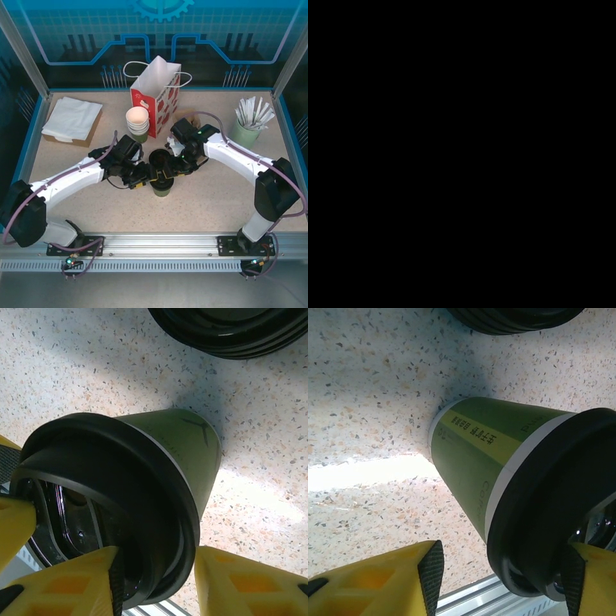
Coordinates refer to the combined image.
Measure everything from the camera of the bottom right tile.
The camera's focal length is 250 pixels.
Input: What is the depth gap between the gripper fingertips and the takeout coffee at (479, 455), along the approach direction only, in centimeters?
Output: 2.8
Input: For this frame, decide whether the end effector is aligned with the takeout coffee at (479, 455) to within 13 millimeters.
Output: No
